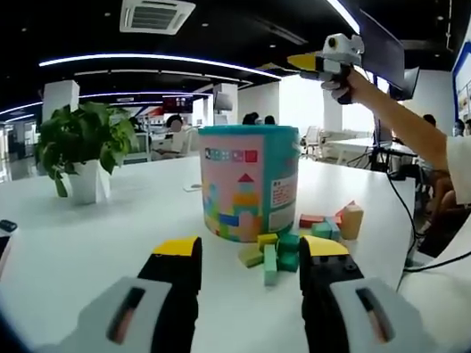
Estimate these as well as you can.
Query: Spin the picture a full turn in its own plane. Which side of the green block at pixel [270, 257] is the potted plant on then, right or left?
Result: left
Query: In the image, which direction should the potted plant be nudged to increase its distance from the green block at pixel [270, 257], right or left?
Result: left
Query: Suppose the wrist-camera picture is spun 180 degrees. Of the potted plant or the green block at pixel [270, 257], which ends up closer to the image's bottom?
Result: the potted plant
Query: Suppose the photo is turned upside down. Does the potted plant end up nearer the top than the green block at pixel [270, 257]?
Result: no
